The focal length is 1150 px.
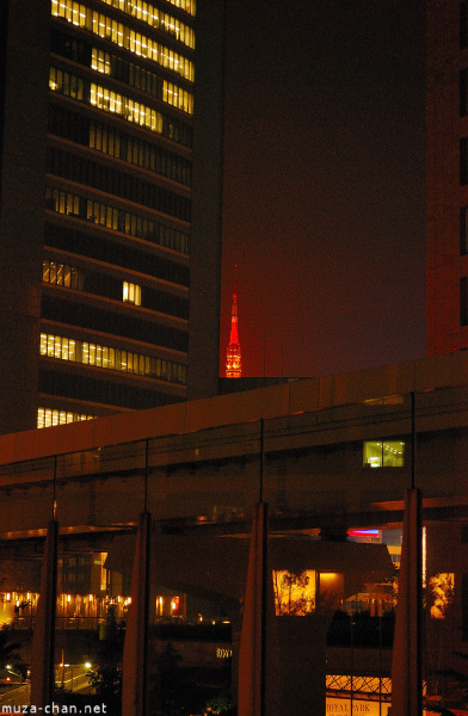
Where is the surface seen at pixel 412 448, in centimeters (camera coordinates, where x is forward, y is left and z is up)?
(1805, -280, -141)

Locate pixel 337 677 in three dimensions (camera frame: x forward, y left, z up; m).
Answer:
(18.66, -1.67, -5.17)

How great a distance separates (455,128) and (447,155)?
127cm

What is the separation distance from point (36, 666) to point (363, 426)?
32.9ft

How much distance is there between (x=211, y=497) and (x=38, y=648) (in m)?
6.06

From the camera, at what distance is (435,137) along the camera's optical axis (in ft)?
172

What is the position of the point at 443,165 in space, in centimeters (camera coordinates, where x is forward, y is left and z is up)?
(5197, -946, 870)

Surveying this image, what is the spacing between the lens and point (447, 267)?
51.4 metres

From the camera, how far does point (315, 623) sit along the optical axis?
19250 mm

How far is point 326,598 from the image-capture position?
62.9ft

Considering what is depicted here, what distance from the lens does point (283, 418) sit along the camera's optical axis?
66.5ft

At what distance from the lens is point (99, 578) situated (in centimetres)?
2342

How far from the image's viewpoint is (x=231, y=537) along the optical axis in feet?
68.5

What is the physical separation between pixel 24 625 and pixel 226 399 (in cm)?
753

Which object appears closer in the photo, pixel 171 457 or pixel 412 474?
pixel 412 474

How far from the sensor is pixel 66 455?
24.9 meters

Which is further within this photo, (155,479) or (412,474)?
(155,479)

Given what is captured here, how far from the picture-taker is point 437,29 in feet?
173

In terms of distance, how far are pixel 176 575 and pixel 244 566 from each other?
80.4 inches

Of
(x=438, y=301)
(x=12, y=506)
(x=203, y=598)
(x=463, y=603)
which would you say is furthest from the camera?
(x=438, y=301)

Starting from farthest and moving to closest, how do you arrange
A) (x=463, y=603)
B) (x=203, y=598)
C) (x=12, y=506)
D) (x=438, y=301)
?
(x=438, y=301) > (x=12, y=506) > (x=203, y=598) > (x=463, y=603)

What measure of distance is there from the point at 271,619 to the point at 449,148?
119 feet

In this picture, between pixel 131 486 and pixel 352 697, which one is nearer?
pixel 352 697
